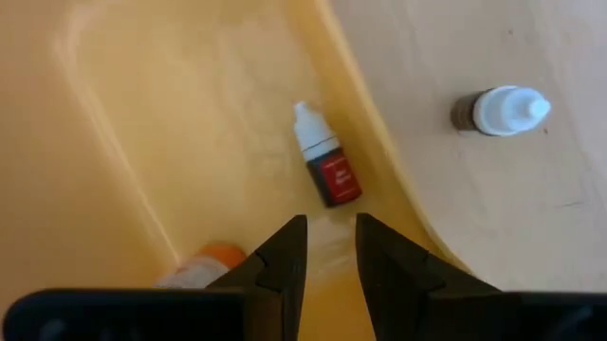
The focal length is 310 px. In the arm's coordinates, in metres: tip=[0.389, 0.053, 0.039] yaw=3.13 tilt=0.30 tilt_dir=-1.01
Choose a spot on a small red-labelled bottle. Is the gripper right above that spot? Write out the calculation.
Small red-labelled bottle: pixel (325, 168)
Spot straight below the gripper: (340, 208)
Error right in the image ≈ -0.006 m
Error up in the image ≈ 0.018 m
Image right, in the arm's axes = (cos(yaw), sin(yaw)) = (cos(3.13), sin(3.13)) = (-1.000, 0.012)
Image up, in the arm's axes = (-sin(yaw), cos(yaw)) = (-0.012, -1.000)
Move = error right · image right + error up · image up = -0.006 · (-1.000, 0.012) + 0.018 · (-0.012, -1.000) = (0.006, -0.018) m
Goal = tip + move = (0.389, 0.053) + (0.006, -0.018) = (0.395, 0.035) m
Distance to move = √(0.006² + (-0.018)²) = 0.019 m
Lined up (within 0.02 m)? 0.019 < 0.02, so yes
